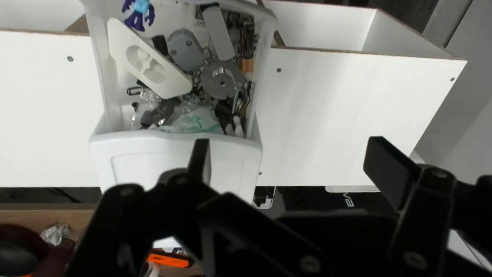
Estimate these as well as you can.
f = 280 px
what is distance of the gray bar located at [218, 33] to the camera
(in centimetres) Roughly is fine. 26cm
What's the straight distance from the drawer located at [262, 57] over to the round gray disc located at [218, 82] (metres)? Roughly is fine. 0.05m
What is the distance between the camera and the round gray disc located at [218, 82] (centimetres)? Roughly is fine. 29cm
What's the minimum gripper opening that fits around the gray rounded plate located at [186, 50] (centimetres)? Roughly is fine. 4cm
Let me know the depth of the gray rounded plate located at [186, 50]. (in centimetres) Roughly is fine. 27cm
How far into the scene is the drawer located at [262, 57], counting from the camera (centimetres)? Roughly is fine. 27cm
